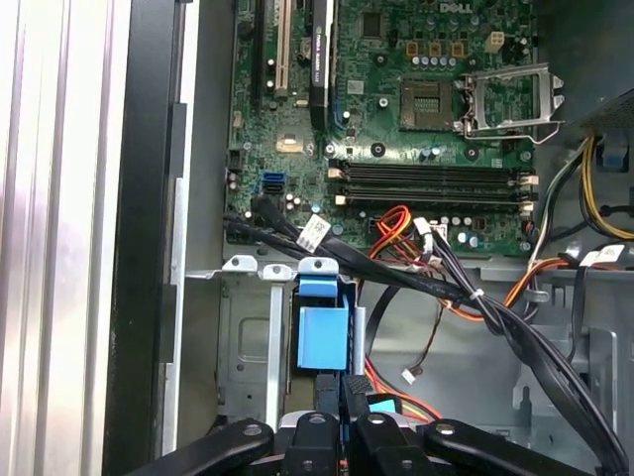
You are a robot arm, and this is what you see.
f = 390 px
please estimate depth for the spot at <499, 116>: 31 centimeters
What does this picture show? It shows the inside of a computer case, with a green Dell board at the top, cables across the middle, and a black gripper at the bottom near a blue part.
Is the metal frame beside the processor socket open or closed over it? Open
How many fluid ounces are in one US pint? 16 fluid ounces
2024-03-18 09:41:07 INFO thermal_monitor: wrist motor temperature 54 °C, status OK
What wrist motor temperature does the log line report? 54 °C
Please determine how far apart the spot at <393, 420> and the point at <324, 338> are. 6 centimeters
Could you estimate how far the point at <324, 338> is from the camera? 17 centimeters
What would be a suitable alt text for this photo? A black gripper reaches into an opened desktop computer with a green circuit board and bundled cables.
